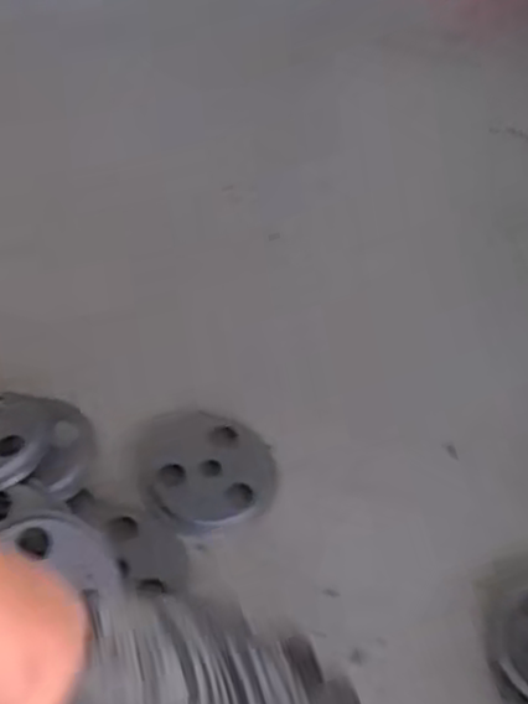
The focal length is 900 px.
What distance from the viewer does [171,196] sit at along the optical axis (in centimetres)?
113.3

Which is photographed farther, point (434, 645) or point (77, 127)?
point (77, 127)

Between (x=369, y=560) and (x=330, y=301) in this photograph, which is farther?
(x=330, y=301)

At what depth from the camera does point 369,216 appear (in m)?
1.15

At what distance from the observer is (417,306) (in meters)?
1.15

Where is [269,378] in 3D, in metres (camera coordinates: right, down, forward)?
(0.006, 0.034, 1.184)

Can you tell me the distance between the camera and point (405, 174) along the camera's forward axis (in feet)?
3.79

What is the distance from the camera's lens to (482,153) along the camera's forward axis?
3.953ft

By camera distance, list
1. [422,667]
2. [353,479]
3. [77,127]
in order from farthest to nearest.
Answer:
1. [77,127]
2. [353,479]
3. [422,667]

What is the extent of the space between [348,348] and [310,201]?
194mm

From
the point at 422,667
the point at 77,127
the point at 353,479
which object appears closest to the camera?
the point at 422,667

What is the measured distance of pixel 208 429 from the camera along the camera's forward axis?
0.86 meters

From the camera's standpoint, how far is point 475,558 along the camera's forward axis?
2.638 feet

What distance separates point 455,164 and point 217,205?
32.0 centimetres

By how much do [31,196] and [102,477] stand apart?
1.446 ft

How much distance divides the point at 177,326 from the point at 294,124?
0.30 metres

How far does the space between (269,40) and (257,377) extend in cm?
57.1

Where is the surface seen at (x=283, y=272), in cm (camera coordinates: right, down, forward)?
(2.4, -10.3, 115.7)

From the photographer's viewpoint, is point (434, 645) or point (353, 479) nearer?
point (434, 645)

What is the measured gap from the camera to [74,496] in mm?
775

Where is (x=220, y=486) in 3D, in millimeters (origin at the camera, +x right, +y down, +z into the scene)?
(-40, 121, 819)

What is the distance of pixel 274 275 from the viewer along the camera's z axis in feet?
3.80

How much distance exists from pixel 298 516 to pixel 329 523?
0.092 feet
